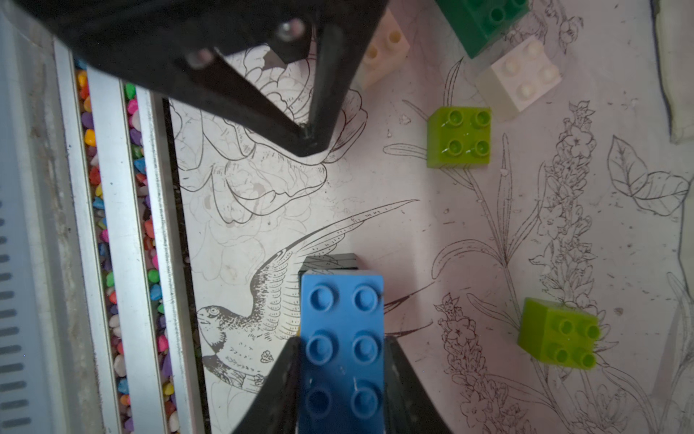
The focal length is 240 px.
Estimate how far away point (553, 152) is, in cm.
16.6
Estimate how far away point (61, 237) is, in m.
0.157
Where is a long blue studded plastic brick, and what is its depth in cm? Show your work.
Location: (341, 398)
Edges: (301, 352), (382, 352)
Span in pixels = 382 - 301 = 81 px
Physical span ≈ 2.8 cm
Depth = focal length × physical span / span in pixels = 240 × 2.8 / 81 = 8.3 cm
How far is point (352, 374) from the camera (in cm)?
8.5
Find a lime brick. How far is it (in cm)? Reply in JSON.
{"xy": [560, 332], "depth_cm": 14.3}
